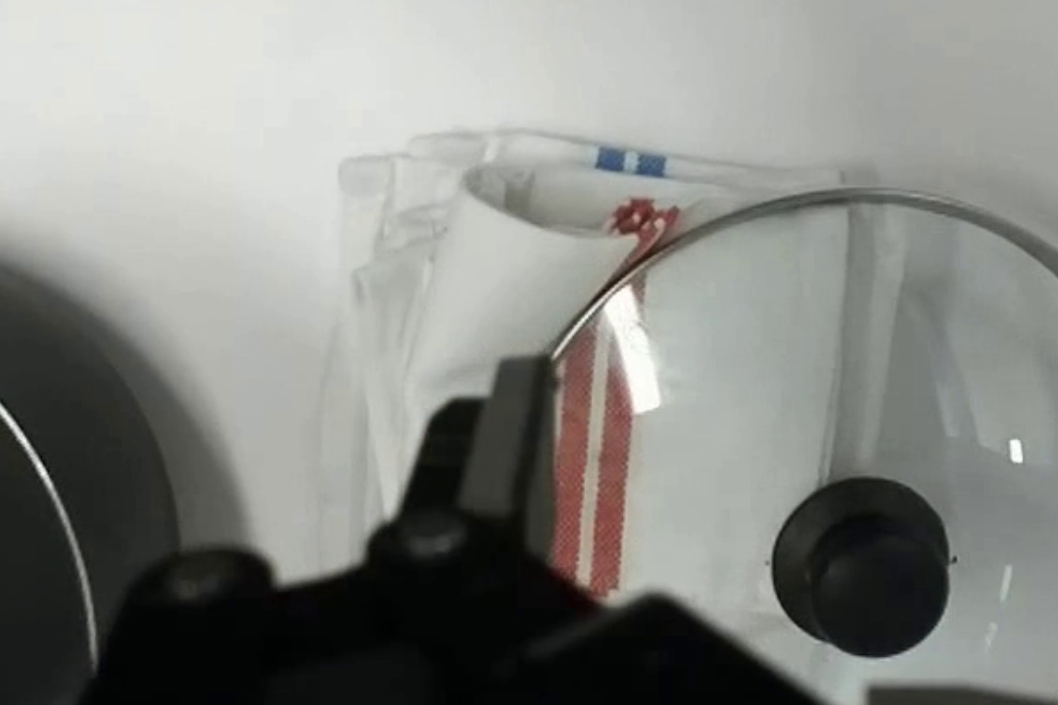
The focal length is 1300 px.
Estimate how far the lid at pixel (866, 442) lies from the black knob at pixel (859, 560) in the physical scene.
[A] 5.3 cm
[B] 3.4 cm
[A] 5.3 cm
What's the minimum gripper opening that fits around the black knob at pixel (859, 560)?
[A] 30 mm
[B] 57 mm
[B] 57 mm
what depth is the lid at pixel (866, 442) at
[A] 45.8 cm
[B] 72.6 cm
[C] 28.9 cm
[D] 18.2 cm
[A] 45.8 cm
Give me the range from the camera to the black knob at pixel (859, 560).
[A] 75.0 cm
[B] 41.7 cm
[B] 41.7 cm
